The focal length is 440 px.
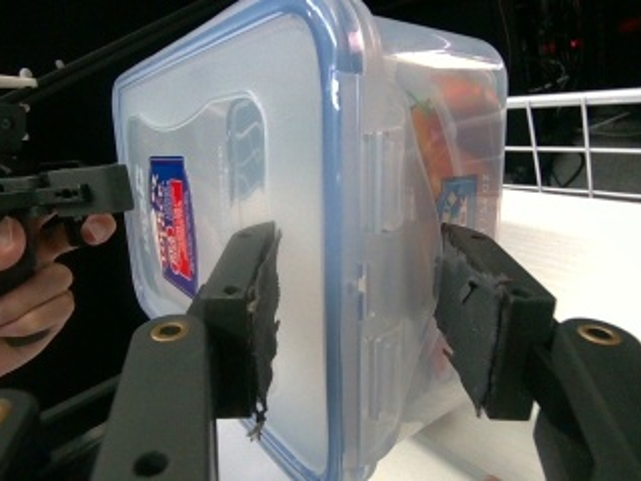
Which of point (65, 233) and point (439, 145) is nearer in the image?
point (439, 145)

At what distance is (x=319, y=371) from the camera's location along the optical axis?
9.6 centimetres

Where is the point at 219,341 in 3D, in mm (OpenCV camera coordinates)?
(-17, 17, 71)

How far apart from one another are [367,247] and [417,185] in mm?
20

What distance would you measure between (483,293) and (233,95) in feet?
0.293

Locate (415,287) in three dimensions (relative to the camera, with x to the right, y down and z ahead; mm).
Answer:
(22, 11, 100)

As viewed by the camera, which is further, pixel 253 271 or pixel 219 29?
pixel 219 29

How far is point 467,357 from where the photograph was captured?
0.281 ft

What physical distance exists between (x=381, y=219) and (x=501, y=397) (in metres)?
0.039

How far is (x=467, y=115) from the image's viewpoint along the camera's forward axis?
119 mm

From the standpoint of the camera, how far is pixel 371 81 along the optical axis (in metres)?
0.080

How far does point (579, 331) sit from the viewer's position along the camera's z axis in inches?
2.71

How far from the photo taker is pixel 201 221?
7.03 inches

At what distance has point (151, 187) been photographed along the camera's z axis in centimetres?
22.1

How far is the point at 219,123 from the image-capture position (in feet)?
0.479

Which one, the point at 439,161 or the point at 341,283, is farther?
the point at 439,161

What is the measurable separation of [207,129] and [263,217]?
58 millimetres
